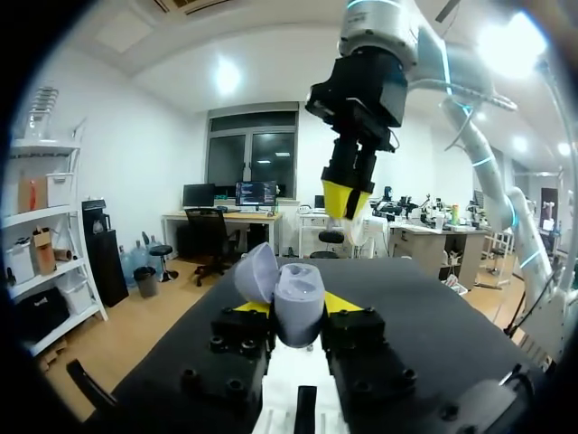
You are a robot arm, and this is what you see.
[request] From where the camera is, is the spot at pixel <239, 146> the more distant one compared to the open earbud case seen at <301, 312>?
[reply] Yes
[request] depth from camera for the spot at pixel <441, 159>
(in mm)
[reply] 2382 mm
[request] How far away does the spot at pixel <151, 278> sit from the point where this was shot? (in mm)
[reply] 1420 mm
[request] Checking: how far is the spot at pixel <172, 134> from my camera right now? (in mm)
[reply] 2230 mm
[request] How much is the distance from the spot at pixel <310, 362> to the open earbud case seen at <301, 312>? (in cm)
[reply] 21.6 cm
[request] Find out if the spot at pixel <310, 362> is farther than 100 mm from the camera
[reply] Yes
